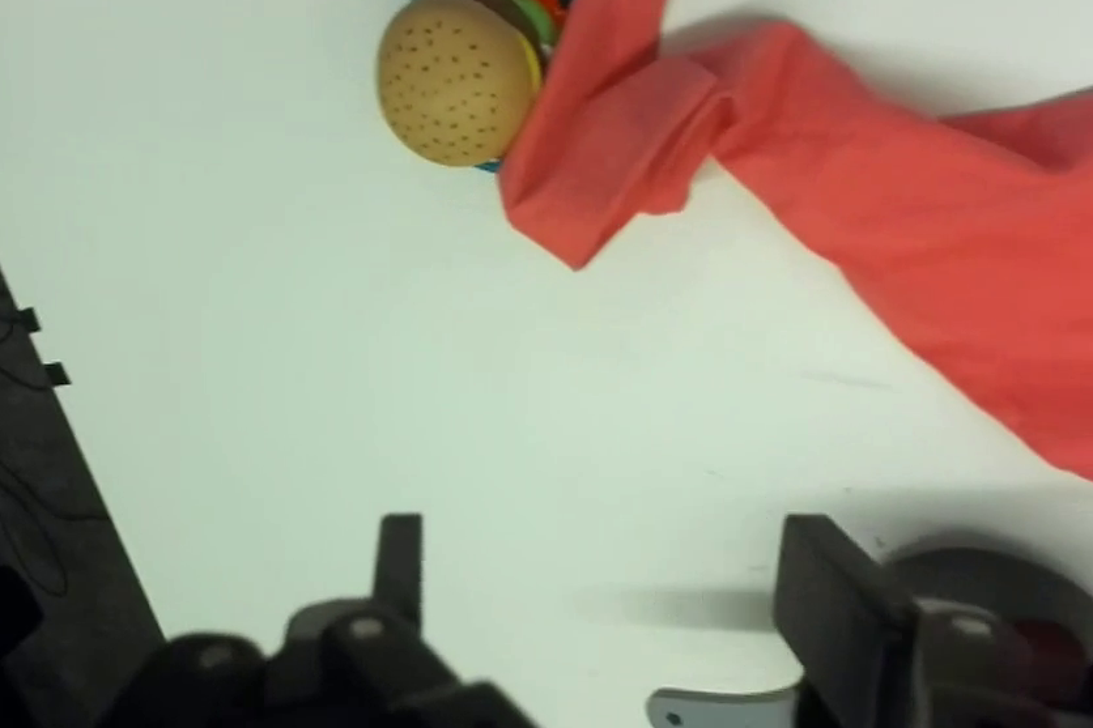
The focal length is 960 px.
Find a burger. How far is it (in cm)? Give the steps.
Location: (451, 80)
Endpoints: (379, 47), (536, 93)
Span in the image = sqrt((536 - 379)^2 + (93 - 47)^2) = 164 px
True span ≈ 6.6 cm
Depth = focal length * true span / span in the image = 960 * 6.6 / 164 = 38.6 cm
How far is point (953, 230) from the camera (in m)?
0.345
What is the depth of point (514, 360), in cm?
49.5
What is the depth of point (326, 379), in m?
0.572
